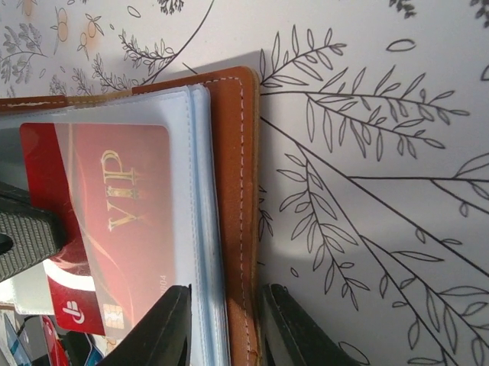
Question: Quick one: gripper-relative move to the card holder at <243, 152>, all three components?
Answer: 0.1 inches to the right, 1.6 inches up and 0.5 inches forward in the hand's frame.

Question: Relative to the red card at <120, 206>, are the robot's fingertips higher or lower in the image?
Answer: The robot's fingertips are lower in the image.

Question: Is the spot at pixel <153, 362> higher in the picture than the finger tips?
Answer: No.

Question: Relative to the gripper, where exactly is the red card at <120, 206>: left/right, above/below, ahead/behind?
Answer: Should be 1.5 inches to the left, 0.7 inches up and 0.9 inches forward.

